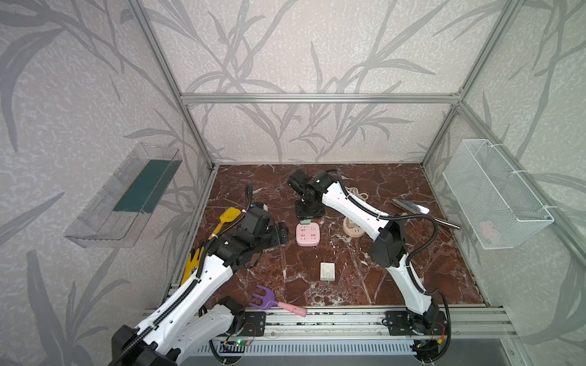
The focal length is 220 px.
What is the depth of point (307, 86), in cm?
95.1
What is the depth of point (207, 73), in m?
0.900
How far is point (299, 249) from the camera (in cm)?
92.8
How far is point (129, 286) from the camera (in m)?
0.722
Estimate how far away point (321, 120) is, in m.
1.079
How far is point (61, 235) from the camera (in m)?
0.523
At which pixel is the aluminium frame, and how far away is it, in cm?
(464, 322), 76.9 cm
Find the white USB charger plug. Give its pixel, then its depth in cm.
(327, 270), 84.4 cm
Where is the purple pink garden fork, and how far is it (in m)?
(269, 302), 0.780 m
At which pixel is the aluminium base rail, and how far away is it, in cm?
(466, 324), 76.7 cm
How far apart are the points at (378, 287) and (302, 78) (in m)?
0.872
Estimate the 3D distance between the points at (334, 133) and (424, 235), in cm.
62.9
